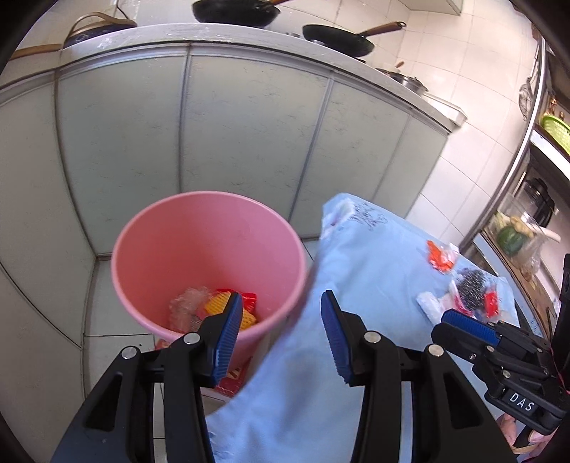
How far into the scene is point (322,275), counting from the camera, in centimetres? 25 cm
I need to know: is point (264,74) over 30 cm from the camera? Yes
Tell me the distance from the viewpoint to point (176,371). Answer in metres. 0.06 m
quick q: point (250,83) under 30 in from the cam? Yes
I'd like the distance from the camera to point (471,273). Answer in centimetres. 27 cm
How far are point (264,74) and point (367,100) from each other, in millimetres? 350 mm
